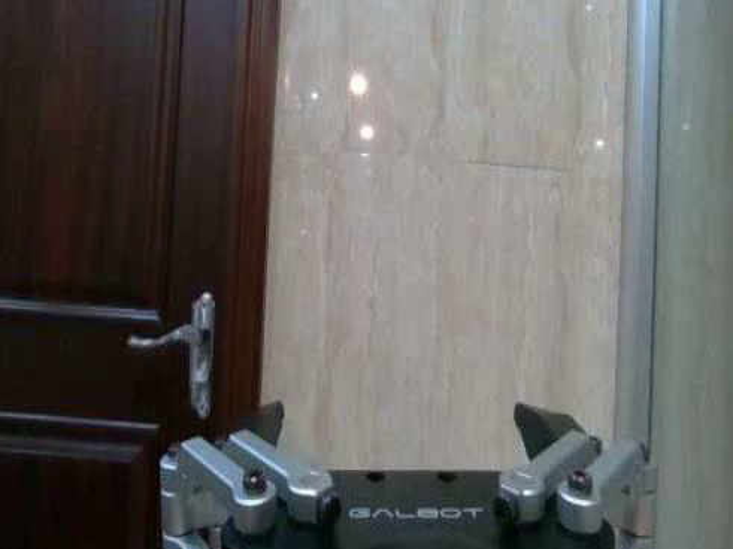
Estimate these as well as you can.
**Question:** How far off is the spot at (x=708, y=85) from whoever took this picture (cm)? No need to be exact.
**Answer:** The depth of the spot at (x=708, y=85) is 61 centimetres.

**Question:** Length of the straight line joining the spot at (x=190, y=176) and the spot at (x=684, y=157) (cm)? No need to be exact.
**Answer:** The distance of the spot at (x=190, y=176) from the spot at (x=684, y=157) is about 70 centimetres.

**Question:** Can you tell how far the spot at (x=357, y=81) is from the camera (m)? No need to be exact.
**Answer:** From where the picture was taken, the spot at (x=357, y=81) is about 0.67 metres away.

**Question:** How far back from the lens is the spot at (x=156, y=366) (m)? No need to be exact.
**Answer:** Measured from the camera, the spot at (x=156, y=366) is 0.74 metres away.

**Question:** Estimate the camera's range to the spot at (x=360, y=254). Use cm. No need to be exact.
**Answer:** The camera is separated from the spot at (x=360, y=254) by 66 centimetres.

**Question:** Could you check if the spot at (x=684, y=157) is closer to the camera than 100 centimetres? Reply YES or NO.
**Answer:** YES

